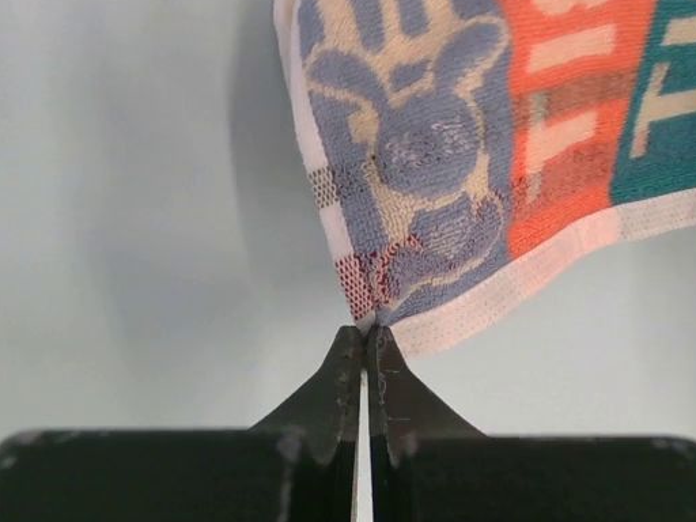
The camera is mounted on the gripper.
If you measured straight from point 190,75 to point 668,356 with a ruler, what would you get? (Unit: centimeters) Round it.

about 23 cm

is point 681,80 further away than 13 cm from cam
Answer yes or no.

yes

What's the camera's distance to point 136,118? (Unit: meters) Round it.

about 0.17 m

